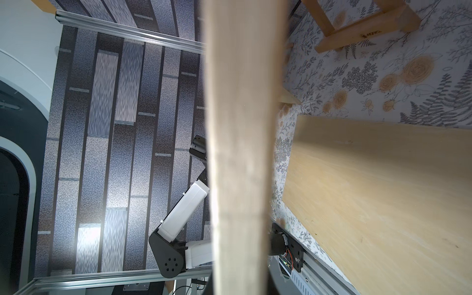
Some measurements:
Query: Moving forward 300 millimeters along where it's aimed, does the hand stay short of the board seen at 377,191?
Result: no
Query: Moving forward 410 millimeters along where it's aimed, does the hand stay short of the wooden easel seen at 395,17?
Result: no
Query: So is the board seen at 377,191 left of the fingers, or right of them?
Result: Right, judging by the image.
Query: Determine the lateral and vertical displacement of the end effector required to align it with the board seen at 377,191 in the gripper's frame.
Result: Aligning the claw with the board seen at 377,191 in the tool frame takes 245 millimeters right and 105 millimeters down.
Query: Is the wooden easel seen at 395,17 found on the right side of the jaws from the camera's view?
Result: yes
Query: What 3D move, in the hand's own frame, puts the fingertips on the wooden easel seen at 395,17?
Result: The gripper should go 234 millimeters right, 142 millimeters up and 242 millimeters forward.
